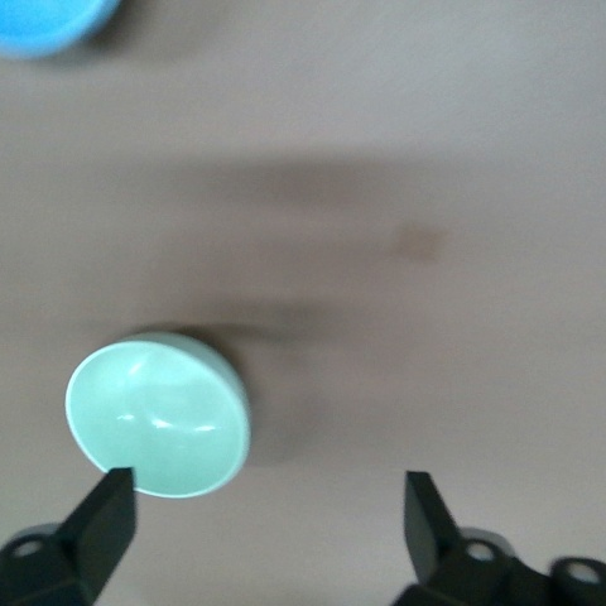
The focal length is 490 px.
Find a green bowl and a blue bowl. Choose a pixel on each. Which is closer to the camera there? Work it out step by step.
Green bowl: pixel (155, 403), depth ≈ 38.5 cm
Blue bowl: pixel (6, 28), depth ≈ 28.4 cm
Compare the depths: 28.4 < 38.5
Closer to the camera: blue bowl
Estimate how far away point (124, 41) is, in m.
0.304
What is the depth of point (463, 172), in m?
0.308
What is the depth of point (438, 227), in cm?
32.3
